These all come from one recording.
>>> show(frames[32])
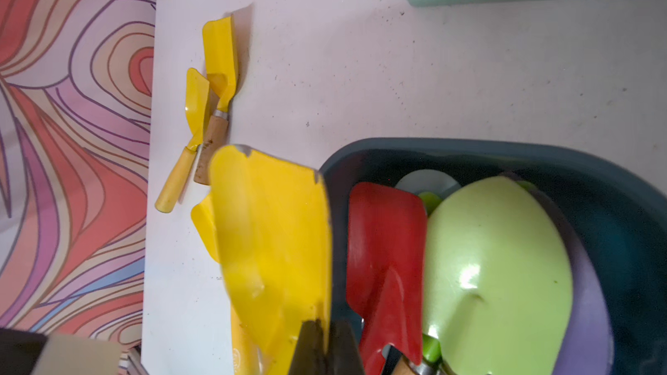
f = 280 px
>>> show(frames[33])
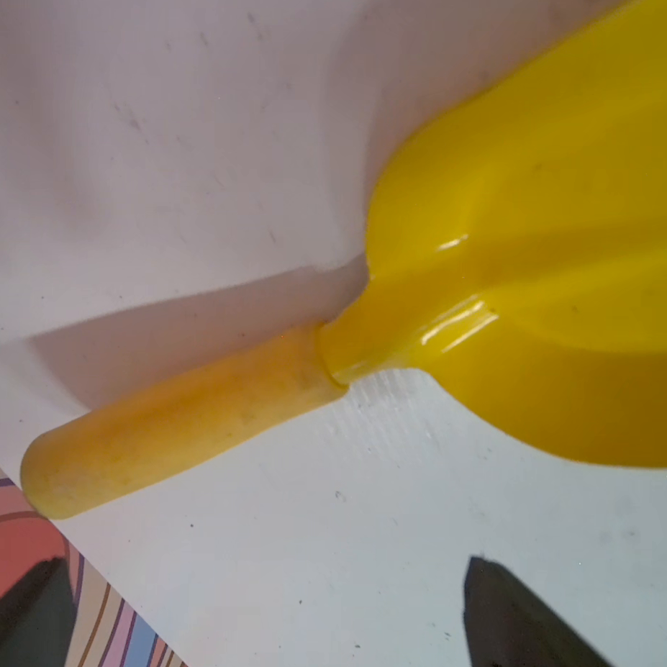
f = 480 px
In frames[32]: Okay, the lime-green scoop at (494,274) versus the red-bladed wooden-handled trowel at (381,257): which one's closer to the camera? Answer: The lime-green scoop.
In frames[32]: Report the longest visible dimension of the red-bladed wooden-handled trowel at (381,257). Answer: Roughly 4.3 in.
